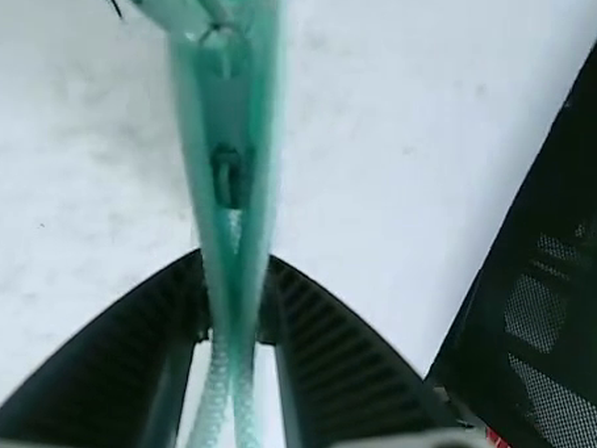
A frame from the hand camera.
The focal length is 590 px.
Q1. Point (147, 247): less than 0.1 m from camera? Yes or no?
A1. no

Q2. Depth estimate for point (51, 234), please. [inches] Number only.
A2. 10.1

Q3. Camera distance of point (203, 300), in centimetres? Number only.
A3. 12.7

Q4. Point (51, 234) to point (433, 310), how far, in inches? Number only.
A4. 12.9

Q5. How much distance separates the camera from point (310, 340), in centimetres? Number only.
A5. 11.1

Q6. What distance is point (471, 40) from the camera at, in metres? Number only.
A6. 0.394

